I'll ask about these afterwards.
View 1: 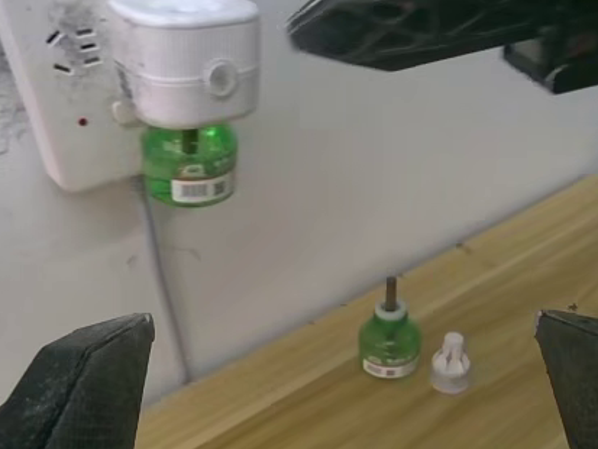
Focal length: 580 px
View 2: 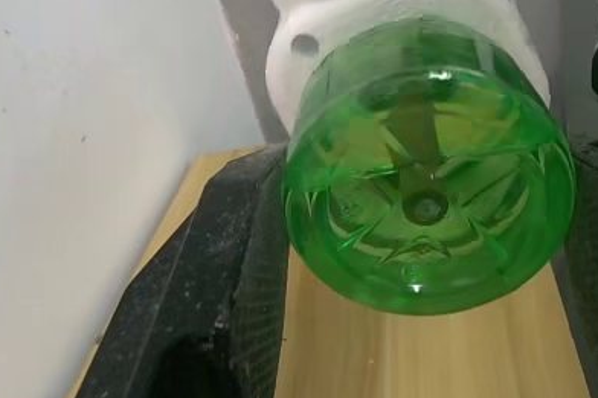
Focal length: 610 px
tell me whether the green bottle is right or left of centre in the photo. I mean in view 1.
right
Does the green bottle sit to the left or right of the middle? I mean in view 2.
right
